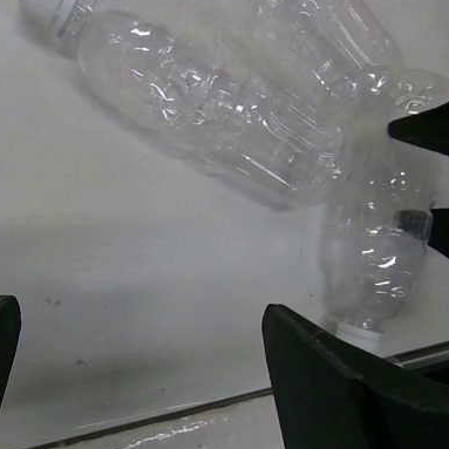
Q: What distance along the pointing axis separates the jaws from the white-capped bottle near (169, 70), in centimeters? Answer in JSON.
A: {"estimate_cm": 18.6}
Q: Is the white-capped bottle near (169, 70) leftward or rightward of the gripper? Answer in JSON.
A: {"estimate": "right"}
